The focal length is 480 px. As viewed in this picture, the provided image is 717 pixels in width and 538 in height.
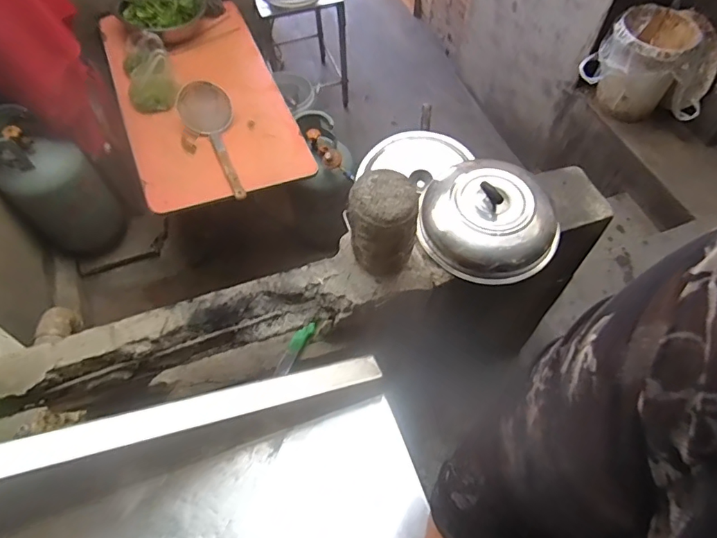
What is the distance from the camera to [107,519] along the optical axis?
538mm

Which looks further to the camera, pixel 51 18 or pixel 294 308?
pixel 51 18

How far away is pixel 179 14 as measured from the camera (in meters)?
2.085

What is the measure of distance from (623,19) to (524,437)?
6.960 ft

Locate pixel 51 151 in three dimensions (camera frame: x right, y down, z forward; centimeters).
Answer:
(-115.8, -44.7, 196.8)

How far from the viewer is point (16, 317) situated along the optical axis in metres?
1.758

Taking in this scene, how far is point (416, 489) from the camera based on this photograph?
550 mm

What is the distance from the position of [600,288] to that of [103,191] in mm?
1993

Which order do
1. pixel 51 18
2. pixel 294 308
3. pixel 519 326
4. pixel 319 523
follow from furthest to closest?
1. pixel 51 18
2. pixel 519 326
3. pixel 294 308
4. pixel 319 523

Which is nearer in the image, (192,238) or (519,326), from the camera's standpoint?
(519,326)

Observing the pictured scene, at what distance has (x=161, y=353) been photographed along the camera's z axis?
2.708 ft

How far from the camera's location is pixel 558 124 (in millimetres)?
2298

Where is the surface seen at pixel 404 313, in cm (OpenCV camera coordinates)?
(14.4, 13.3, 145.3)

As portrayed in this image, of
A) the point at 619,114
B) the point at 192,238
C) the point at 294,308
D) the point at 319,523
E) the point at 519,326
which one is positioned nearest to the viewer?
the point at 319,523

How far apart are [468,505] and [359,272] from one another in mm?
533

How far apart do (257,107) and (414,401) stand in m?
1.300

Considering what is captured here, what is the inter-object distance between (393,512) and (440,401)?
911 mm

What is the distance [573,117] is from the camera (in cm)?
219.2

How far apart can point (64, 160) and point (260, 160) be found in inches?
31.91

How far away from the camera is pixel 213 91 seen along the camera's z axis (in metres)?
1.893

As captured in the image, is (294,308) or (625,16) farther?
(625,16)

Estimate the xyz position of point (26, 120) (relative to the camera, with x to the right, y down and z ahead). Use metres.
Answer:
(-1.191, -0.538, 1.879)

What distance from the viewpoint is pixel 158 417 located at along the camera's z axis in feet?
1.568
